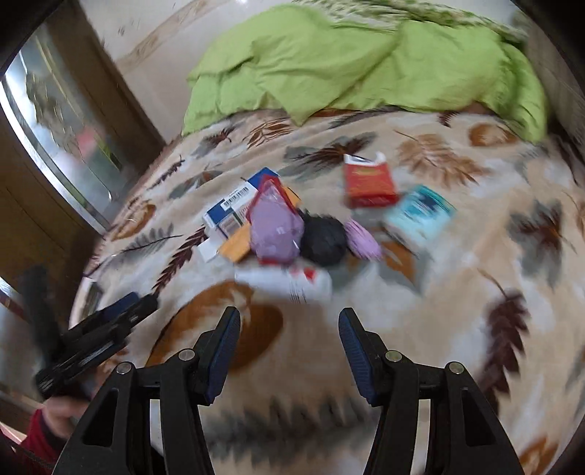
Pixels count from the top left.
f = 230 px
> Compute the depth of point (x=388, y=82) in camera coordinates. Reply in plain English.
Measured from the camera, point (x=388, y=82) is 35.8 cm away.
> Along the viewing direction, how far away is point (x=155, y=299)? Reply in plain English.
In camera coordinates, point (x=155, y=299) has a depth of 20.2 cm.
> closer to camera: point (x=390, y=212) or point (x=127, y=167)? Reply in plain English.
Weighing point (x=390, y=212) against point (x=127, y=167) for camera distance, the nearer is point (x=390, y=212).
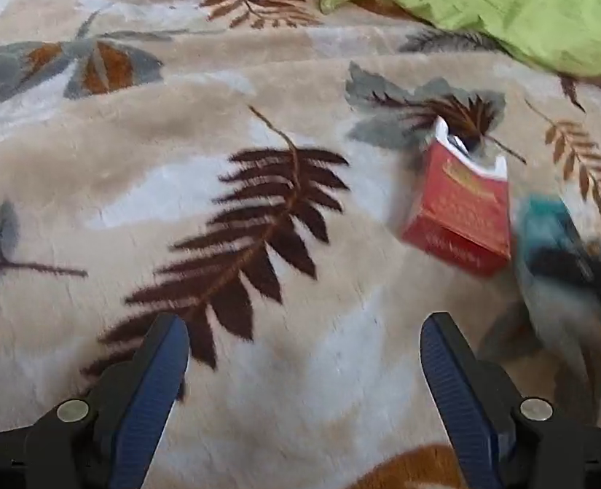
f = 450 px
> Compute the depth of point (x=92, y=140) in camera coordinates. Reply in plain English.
Measured from the camera, point (x=92, y=140) is 19.5 cm away.
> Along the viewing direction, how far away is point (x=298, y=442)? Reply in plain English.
In camera coordinates, point (x=298, y=442) has a depth of 15.0 cm.
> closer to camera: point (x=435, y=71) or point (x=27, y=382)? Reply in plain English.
Weighing point (x=435, y=71) against point (x=27, y=382) for camera distance, the nearer is point (x=27, y=382).
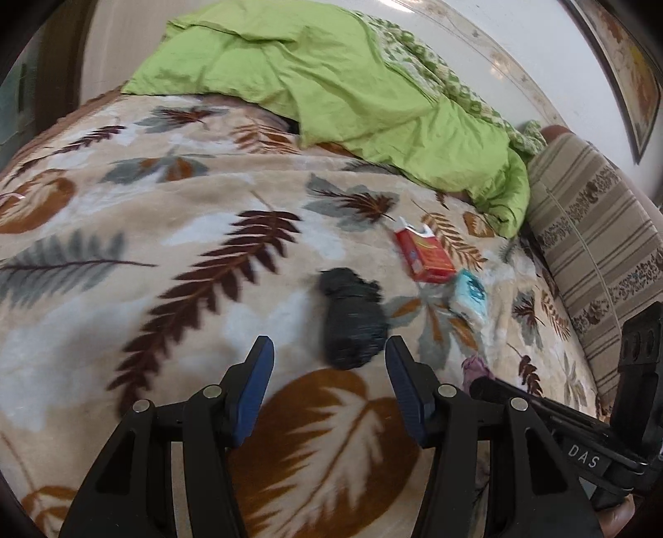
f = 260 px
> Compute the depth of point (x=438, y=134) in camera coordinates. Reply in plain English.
Measured from the camera, point (x=438, y=134) is 49.6 cm away.
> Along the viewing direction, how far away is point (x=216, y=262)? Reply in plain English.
In camera coordinates, point (x=216, y=262) has a depth of 18.3 cm.
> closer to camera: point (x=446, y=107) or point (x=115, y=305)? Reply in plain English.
Weighing point (x=446, y=107) against point (x=115, y=305) for camera distance, the nearer is point (x=115, y=305).
